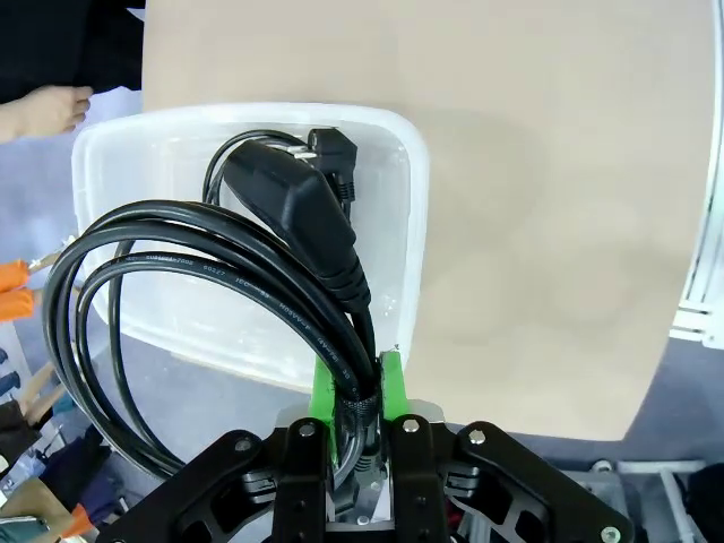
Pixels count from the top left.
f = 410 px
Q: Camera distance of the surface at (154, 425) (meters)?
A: roughly 2.126 m
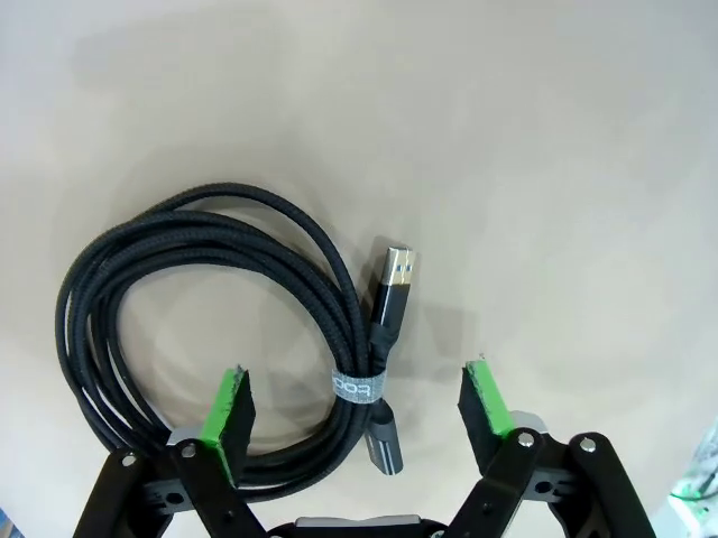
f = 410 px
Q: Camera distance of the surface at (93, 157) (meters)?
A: roughly 0.128 m
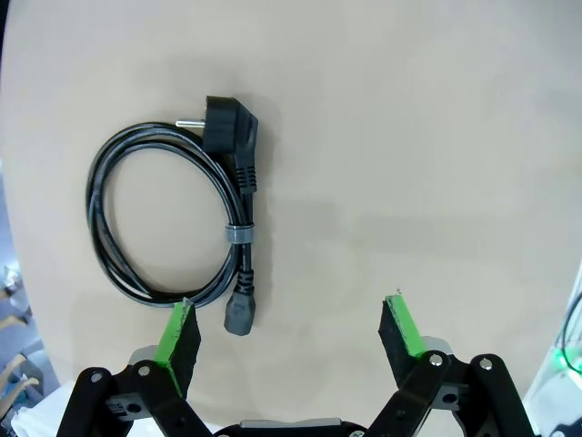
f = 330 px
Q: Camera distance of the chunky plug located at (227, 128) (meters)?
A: roughly 0.195 m
